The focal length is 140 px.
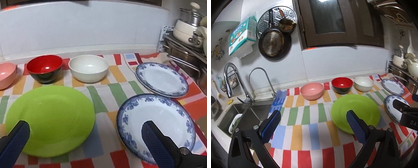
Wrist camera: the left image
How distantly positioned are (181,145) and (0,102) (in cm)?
47.6

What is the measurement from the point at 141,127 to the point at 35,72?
0.347 metres

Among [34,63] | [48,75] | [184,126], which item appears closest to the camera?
[184,126]

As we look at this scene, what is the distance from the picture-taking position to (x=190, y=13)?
1.333 feet

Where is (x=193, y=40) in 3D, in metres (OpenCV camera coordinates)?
(0.353, -0.162, 0.423)

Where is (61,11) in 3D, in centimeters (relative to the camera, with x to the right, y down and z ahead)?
(-13.9, -25.1, 40.5)

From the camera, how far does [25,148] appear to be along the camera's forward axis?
0.208 m

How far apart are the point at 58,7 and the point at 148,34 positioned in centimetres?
39.7

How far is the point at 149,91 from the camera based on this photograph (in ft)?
1.323

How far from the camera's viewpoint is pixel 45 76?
350 mm

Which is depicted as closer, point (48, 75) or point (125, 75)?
point (48, 75)

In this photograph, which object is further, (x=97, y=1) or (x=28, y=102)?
(x=97, y=1)

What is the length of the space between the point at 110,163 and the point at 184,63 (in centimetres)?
43.3

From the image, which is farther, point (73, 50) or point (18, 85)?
point (73, 50)

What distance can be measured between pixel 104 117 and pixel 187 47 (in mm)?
405

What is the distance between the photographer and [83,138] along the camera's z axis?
24.3 cm

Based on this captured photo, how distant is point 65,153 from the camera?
0.705 ft

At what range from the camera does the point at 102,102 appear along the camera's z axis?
0.347 meters

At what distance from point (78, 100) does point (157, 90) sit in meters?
0.237

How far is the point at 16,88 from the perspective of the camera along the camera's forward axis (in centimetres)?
35.6

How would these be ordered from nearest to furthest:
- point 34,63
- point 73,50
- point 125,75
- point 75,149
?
1. point 75,149
2. point 34,63
3. point 125,75
4. point 73,50

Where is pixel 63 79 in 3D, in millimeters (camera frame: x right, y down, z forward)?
(-124, -15, 415)

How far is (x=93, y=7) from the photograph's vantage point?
43.0 centimetres
